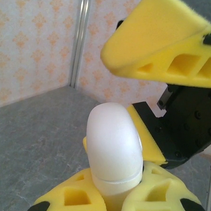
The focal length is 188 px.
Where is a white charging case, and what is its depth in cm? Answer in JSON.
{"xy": [114, 141], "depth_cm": 6.7}
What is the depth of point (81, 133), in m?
0.637
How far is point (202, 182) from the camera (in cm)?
58.3
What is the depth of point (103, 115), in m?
0.075
